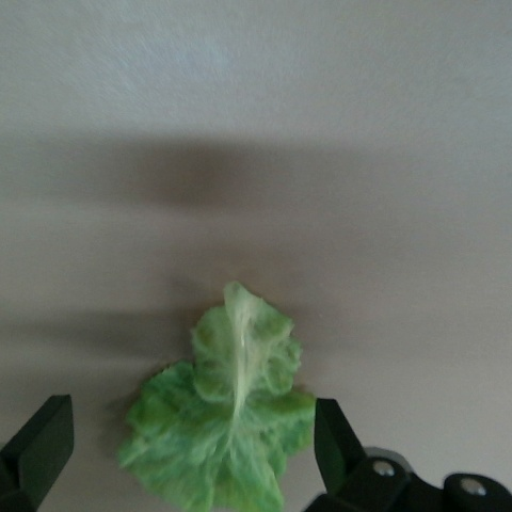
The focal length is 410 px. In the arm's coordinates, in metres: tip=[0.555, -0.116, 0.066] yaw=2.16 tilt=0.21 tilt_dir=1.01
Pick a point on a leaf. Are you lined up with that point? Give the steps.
Leaf: at (218, 424)
Where the gripper would land: (192, 326)
Error right in the image ≈ 0.012 m
Error up in the image ≈ -0.055 m
Image right, in the arm's axes = (cos(yaw), sin(yaw)) = (cos(2.16), sin(2.16)) = (-0.556, 0.831)
Image up, in the arm's axes = (-sin(yaw), cos(yaw)) = (-0.831, -0.556)
Move = error right × image right + error up × image up = 0.012 × (-0.556, 0.831) + (-0.055) × (-0.831, -0.556) = (0.039, 0.041) m
Goal = tip + move = (0.555, -0.116) + (0.039, 0.041) = (0.594, -0.075) m
Distance to move = √(0.039² + 0.041²) = 0.057 m
Lined up (within 0.02 m)? 0.057 ≥ 0.02, so no
